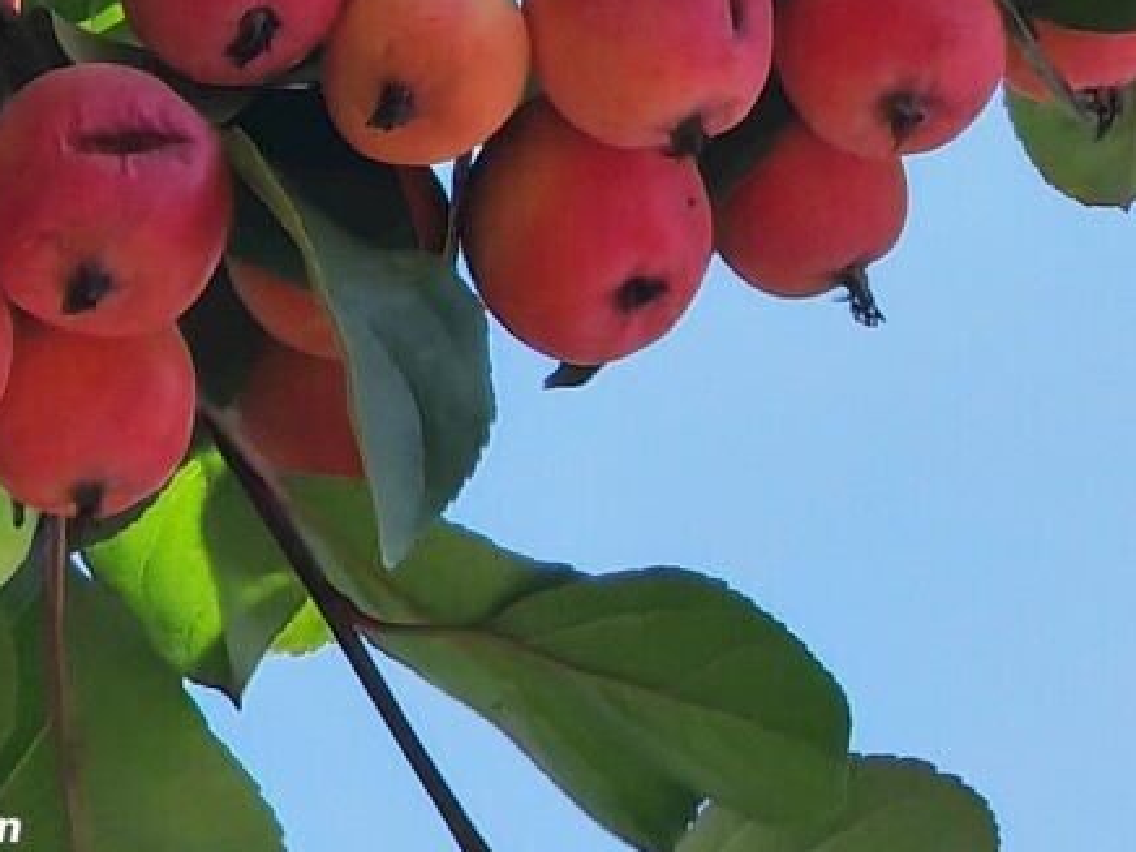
Query: What gripper opening do I need for the dark red fruit at 584,238?
A) 2.1 inches
B) 1.0 inches
Result: B
Query: Estimate how far the dark red fruit at 584,238 lies from the green leaf at 600,670 in the physical scene.
A) 2.6 inches
B) 7.8 inches
C) 4.5 inches
D) 1.5 inches
Result: A
